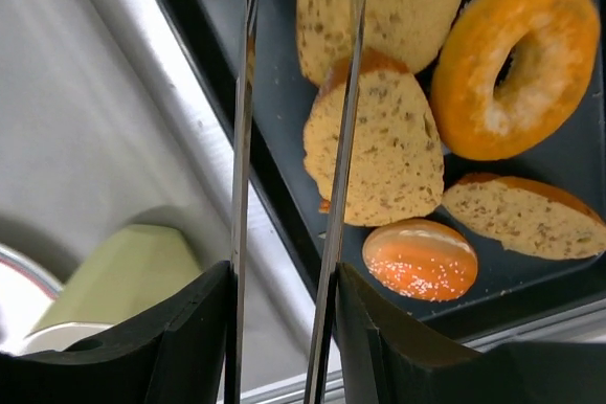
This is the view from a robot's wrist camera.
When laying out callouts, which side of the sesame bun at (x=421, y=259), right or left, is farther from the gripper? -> right
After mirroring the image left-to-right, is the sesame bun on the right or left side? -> left
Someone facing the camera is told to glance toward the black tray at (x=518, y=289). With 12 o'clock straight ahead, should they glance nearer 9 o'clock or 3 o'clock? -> 9 o'clock
